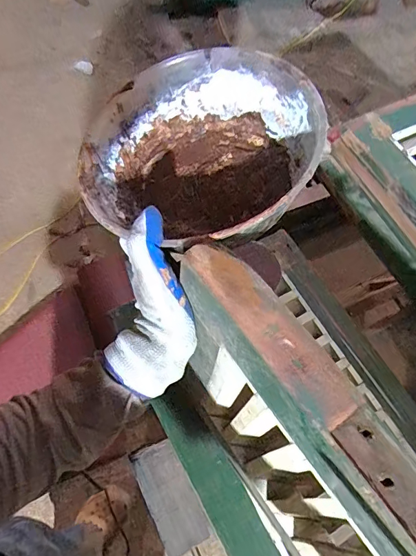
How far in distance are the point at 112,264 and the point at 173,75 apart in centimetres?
103.3

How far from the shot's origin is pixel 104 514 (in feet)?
3.66

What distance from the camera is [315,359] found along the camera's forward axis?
0.26 meters

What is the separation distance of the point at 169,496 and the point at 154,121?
0.51m

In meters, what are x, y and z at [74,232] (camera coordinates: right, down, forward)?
(-0.490, -0.165, 1.530)

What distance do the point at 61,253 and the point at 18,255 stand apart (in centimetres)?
15.4

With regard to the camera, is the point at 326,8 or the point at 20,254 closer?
the point at 20,254

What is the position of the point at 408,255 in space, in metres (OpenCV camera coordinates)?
(0.358, -0.040, 0.750)

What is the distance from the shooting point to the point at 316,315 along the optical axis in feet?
2.13

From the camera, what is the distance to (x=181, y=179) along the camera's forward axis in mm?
434

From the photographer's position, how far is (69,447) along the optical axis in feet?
1.08

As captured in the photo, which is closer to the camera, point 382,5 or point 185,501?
point 185,501

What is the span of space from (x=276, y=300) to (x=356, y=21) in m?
2.63

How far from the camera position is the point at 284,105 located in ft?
1.29

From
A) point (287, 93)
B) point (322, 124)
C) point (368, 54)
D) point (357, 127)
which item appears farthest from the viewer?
point (368, 54)

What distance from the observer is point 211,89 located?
42.9 centimetres

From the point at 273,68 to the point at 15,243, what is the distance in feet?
4.42

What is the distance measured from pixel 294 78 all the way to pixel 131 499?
118.7cm

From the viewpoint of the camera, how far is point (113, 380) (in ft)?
1.08

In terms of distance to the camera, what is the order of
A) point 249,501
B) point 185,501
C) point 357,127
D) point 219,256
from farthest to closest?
point 357,127 → point 185,501 → point 249,501 → point 219,256

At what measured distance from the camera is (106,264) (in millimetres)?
1400

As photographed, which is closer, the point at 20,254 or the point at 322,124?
the point at 322,124

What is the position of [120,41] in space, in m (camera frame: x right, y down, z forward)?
(-0.501, -1.351, 2.389)
